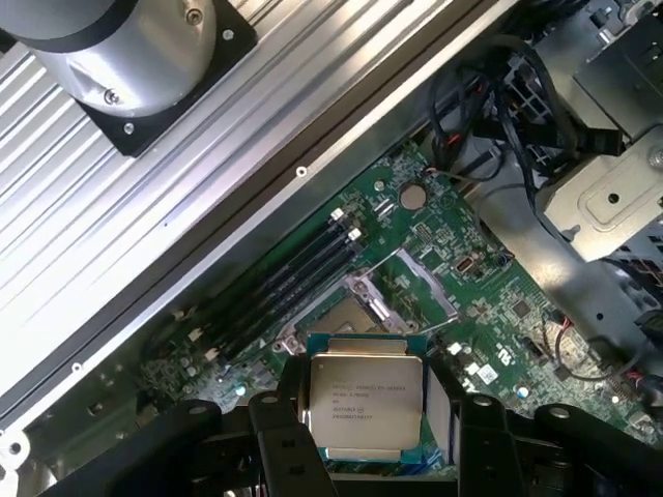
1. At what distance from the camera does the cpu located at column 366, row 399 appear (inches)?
5.4 inches
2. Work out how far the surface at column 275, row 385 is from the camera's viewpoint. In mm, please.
327 millimeters
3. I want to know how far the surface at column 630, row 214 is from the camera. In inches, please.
9.1 inches
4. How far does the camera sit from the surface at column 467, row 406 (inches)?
4.0 inches
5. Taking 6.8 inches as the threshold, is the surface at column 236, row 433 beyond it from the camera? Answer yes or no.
No
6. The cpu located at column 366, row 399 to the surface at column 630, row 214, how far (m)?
0.200 meters
